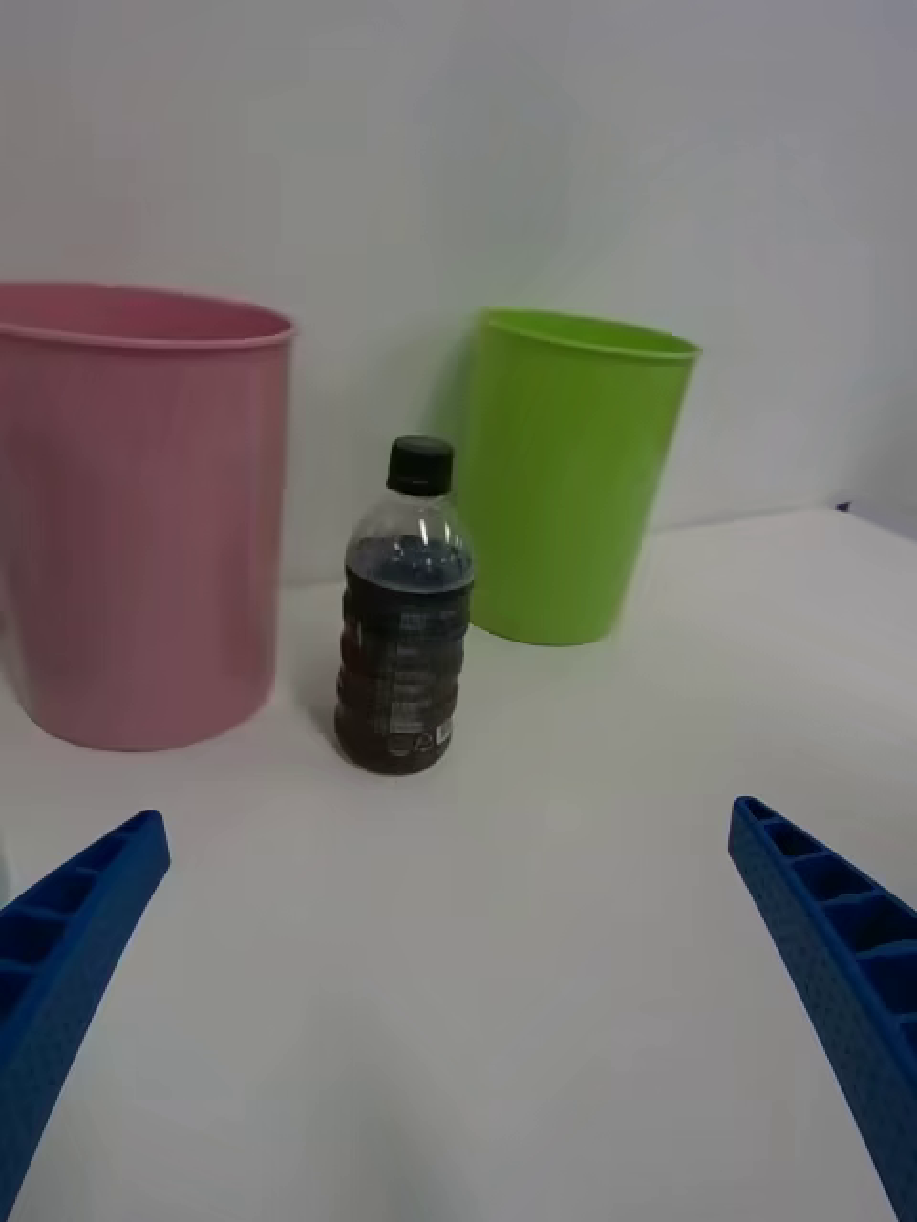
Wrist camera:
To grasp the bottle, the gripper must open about 6.6 centimetres.
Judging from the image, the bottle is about 18.7 centimetres long.
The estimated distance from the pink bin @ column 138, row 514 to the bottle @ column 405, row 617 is 13.4 centimetres.
